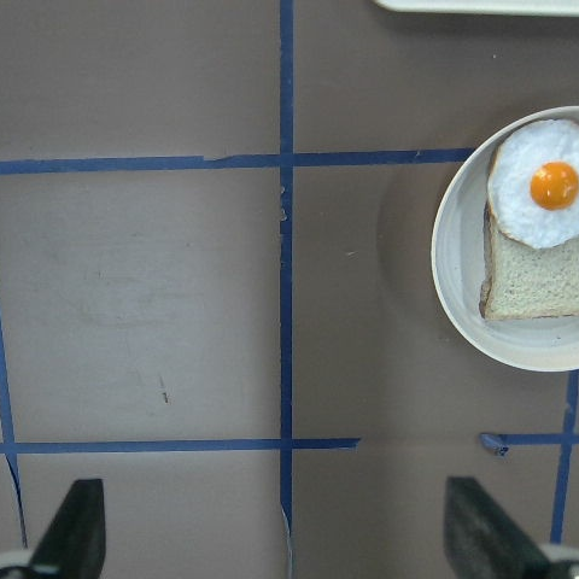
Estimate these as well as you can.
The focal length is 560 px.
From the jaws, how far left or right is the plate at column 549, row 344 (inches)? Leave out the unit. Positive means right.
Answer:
+9.9
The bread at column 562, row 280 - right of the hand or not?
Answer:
yes
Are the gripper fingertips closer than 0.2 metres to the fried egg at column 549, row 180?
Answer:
no
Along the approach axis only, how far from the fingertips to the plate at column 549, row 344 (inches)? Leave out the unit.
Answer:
11.6
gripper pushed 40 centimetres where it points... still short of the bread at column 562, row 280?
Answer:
no
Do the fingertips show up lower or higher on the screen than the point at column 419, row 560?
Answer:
higher
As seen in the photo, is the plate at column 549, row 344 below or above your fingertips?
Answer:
above
